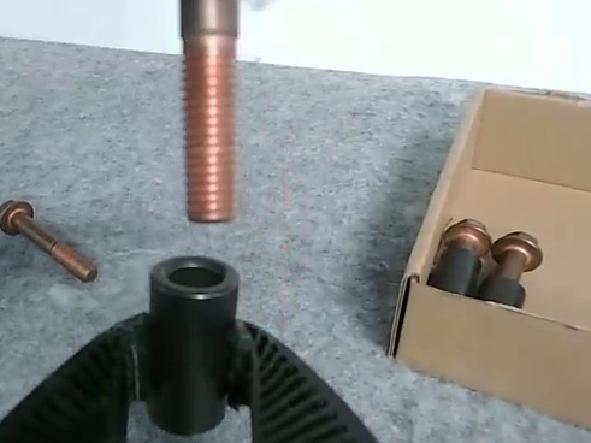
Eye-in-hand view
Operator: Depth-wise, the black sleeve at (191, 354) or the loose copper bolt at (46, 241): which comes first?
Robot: black sleeve
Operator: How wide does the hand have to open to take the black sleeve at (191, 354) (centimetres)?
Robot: 1.9
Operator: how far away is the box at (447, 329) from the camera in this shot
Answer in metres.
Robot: 0.193
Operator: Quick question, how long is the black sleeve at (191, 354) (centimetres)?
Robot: 3.9
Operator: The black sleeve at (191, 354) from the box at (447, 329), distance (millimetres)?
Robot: 118
